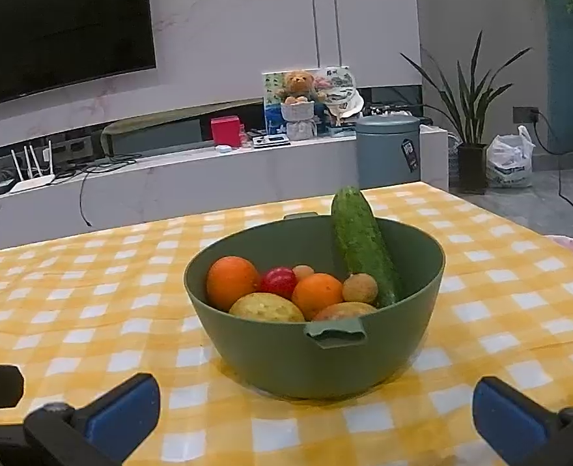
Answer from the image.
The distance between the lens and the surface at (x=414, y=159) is 71 in.
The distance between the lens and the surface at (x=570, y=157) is 96 in.
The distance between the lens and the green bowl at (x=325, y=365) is 12 in.
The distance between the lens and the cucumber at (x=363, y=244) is 15 in.
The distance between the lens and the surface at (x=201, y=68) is 81 in.
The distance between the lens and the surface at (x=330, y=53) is 83 in.
